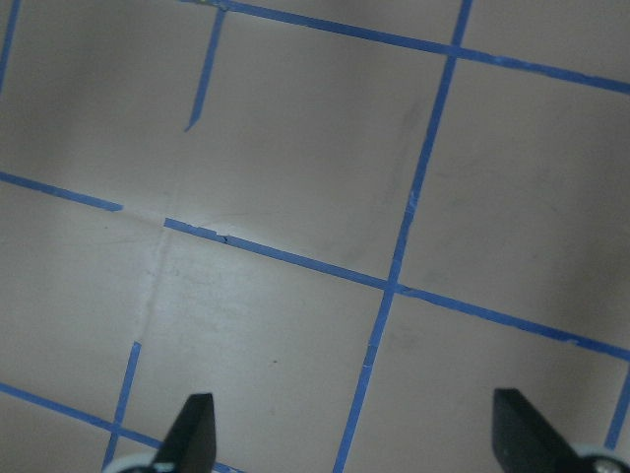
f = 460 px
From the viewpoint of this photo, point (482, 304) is 446 millimeters away.
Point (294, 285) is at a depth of 474 millimeters.
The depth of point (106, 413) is 509 millimeters.
